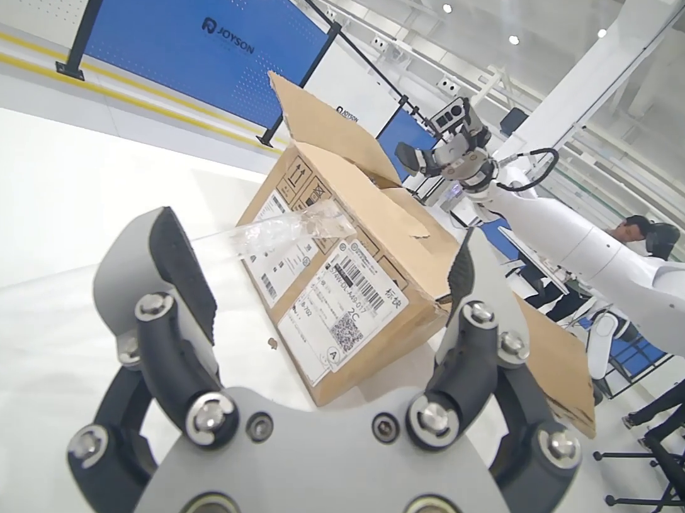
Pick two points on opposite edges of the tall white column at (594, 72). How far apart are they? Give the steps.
Actual span ≈ 65.6 cm
Edges: (580, 60), (616, 90)
Span in the image = √((616 - 580)² + (90 - 60)²) = 47 px
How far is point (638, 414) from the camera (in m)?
2.88
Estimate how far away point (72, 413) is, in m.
0.18
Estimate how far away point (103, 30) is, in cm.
160.5
